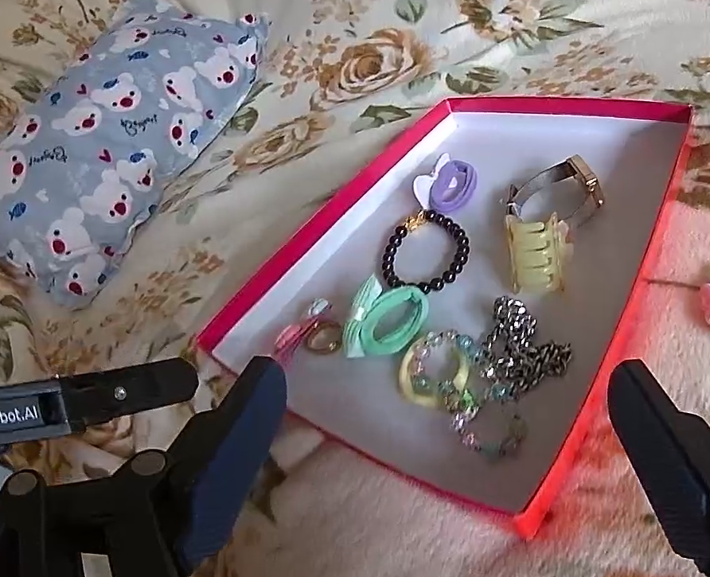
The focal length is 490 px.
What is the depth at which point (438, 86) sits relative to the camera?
50.2 centimetres

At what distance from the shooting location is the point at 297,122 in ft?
2.066

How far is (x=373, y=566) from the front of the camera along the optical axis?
0.565 feet

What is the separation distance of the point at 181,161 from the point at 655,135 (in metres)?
0.636

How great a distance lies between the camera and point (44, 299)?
0.574 metres

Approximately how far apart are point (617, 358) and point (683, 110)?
0.200 meters

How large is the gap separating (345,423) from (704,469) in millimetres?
181

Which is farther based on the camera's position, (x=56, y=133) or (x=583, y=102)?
(x=56, y=133)

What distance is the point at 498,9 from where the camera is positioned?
480 mm

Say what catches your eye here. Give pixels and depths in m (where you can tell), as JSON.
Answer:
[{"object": "red tray", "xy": [640, 241]}, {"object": "blue bear-print pillow", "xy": [115, 146], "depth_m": 0.593}, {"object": "chain", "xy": [516, 345]}, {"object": "dark bead bracelet", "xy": [425, 251]}, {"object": "green bow", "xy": [381, 317], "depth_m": 0.260}, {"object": "clear bead bracelet", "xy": [485, 421]}]

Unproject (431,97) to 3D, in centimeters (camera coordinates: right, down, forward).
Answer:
(7.9, -20.7, 50.0)

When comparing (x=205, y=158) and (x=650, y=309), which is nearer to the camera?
(x=650, y=309)

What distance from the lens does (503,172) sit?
32.6 cm

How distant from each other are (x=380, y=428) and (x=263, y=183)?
0.377 m

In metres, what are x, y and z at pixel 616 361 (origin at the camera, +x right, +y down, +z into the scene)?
(0.102, 0.032, 0.174)

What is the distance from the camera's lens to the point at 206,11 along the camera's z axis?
76.4 centimetres

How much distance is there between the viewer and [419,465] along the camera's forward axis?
19.6 centimetres

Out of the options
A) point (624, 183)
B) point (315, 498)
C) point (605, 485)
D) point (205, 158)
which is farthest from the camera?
point (205, 158)
